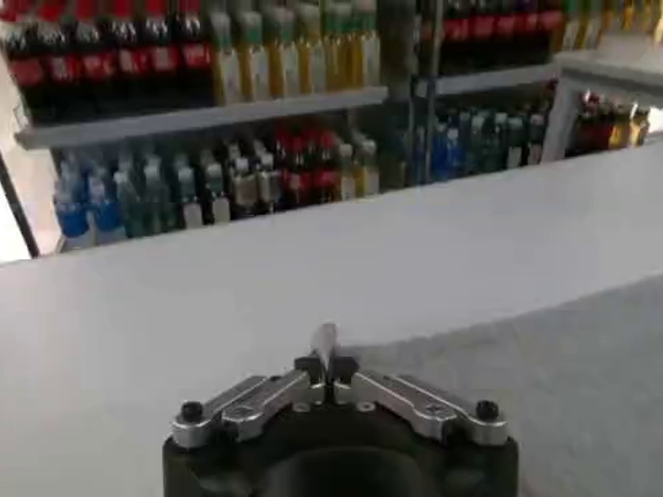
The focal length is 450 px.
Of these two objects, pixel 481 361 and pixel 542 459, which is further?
pixel 481 361

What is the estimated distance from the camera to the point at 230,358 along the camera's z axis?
0.248m

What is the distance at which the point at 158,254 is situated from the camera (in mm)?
344

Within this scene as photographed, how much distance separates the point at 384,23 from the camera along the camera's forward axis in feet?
3.718

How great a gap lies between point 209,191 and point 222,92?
0.820 feet

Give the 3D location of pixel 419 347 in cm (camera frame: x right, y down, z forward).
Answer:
(4.9, 5.6, 25.6)

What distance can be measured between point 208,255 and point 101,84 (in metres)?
0.832

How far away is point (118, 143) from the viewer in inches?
47.23

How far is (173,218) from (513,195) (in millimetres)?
923

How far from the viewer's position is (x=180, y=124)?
103.1 centimetres

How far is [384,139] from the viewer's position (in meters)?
1.275

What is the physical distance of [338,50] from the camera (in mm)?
1112

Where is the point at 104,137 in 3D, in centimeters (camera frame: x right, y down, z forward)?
(-52.4, -25.7, 99.1)

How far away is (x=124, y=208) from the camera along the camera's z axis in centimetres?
107.6

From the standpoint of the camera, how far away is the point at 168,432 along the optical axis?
20.6cm

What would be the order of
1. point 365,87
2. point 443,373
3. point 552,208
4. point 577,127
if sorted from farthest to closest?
point 577,127 > point 365,87 > point 552,208 > point 443,373

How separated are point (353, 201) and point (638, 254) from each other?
0.733ft

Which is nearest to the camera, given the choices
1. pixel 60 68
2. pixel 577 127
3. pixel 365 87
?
pixel 60 68

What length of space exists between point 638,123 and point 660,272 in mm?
1503

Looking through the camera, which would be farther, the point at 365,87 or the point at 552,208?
the point at 365,87

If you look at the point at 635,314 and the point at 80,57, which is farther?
the point at 80,57

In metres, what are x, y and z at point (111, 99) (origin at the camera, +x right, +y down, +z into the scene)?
(-0.504, -0.342, 0.985)

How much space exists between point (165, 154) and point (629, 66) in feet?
3.683
